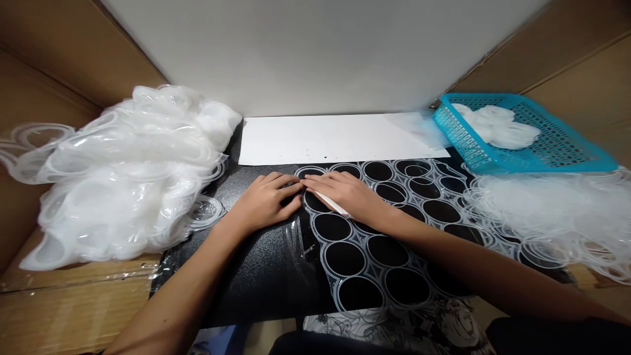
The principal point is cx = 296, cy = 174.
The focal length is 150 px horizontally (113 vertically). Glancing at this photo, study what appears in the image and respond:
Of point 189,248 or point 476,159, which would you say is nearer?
point 189,248

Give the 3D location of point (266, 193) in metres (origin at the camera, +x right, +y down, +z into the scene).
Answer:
(-0.044, 0.037, 0.228)

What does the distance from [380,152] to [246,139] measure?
317 millimetres

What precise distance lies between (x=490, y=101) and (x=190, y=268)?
0.75 metres

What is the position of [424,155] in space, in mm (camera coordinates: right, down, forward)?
(294, -59, 354)

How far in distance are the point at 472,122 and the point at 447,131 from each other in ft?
0.18

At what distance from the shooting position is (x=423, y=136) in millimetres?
387

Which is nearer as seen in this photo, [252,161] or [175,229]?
[175,229]

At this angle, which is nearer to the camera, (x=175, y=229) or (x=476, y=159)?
(x=175, y=229)

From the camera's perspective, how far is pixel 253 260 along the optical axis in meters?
0.24

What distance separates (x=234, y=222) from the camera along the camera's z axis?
218 millimetres

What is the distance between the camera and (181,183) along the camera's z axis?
253 millimetres

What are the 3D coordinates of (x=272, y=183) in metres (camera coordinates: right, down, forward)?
(-0.039, 0.019, 0.244)

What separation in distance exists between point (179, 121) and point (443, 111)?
570 mm

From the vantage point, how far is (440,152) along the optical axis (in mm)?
361

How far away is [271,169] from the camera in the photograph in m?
0.33

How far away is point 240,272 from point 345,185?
238 mm

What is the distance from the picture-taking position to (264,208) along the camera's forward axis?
22.3 cm

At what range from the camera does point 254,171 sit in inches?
12.68

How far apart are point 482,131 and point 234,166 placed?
22.38 inches

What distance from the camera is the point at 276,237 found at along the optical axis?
25.8 centimetres
